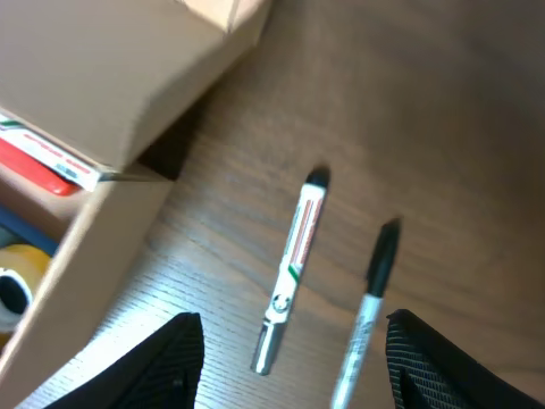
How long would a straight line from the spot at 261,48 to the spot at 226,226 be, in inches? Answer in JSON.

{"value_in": 4.9}

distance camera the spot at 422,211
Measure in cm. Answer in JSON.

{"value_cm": 25.3}

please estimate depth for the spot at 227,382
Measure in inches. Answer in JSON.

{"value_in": 10.3}

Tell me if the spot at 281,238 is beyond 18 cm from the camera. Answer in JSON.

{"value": true}

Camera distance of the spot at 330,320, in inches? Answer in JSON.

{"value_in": 10.2}

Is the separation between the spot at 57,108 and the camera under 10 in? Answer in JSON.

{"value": true}

